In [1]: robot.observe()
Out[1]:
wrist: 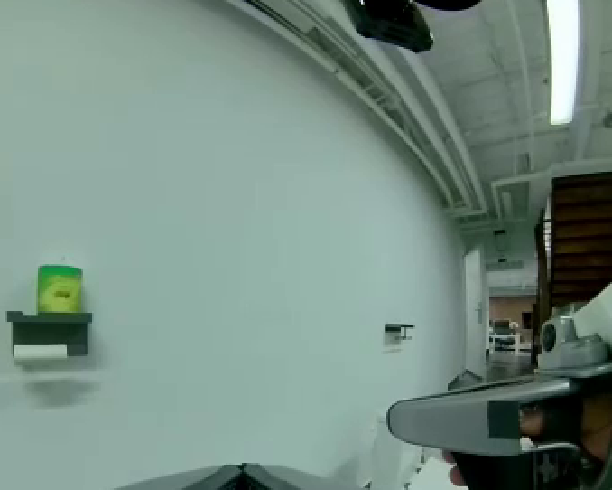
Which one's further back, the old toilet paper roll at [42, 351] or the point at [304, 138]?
The point at [304, 138].

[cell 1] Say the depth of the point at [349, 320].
1.324 m.

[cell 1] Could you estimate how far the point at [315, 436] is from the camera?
0.985 m.

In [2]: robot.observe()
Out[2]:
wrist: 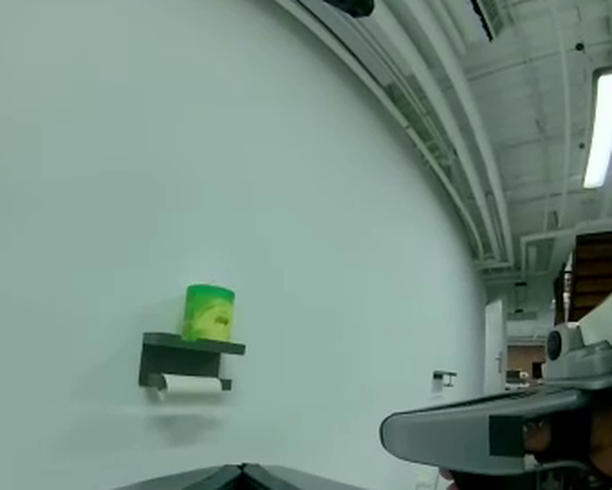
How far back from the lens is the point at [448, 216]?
2.617 m.

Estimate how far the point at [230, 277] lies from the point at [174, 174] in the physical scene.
0.252 m.

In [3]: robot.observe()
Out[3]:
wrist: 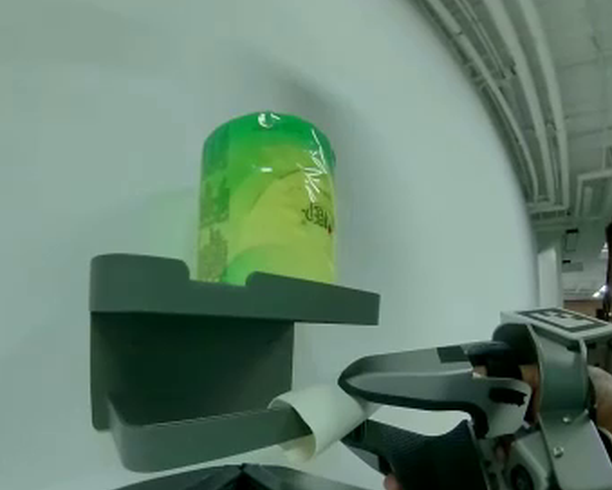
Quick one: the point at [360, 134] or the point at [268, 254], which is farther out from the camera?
The point at [360, 134].

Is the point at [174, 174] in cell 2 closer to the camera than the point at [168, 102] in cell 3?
Nope.

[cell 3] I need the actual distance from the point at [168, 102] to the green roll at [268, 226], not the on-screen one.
0.159 m.

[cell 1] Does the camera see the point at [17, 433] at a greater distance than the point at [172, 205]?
Nope.

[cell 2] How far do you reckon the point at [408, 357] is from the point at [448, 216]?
1.780 m.

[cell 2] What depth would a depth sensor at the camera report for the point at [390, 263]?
1.274 m.

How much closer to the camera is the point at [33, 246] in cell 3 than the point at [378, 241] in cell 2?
1.092 m.

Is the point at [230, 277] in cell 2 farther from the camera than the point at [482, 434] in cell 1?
Yep.

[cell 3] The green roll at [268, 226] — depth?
0.139 m.

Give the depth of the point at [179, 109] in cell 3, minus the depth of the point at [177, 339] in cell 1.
-0.427 m.

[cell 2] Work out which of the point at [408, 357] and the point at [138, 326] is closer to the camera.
The point at [138, 326].

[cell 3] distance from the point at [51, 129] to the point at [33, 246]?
0.085 m.

